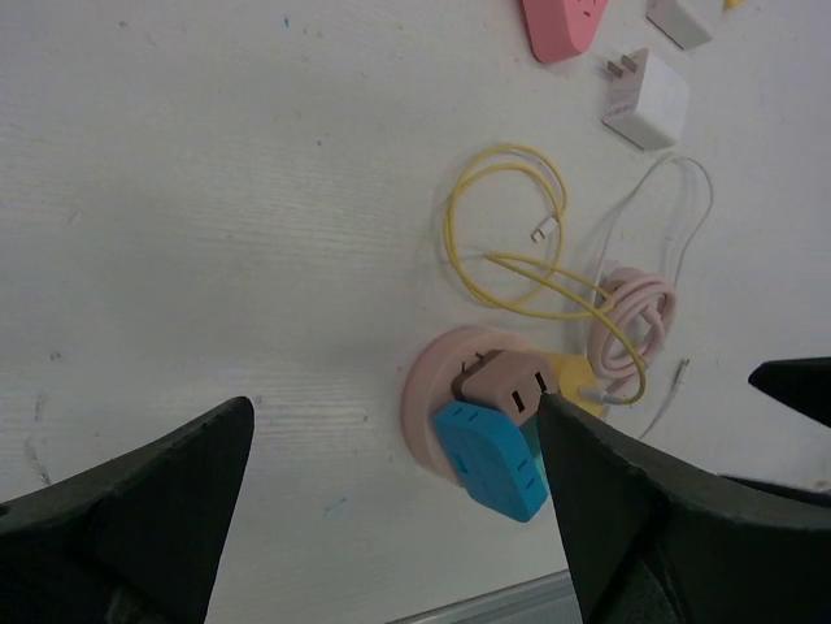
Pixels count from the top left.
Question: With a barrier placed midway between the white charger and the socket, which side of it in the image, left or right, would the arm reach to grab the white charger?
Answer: right

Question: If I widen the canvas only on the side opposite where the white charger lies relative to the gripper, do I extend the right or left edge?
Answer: left

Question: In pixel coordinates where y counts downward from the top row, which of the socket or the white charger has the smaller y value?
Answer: the white charger

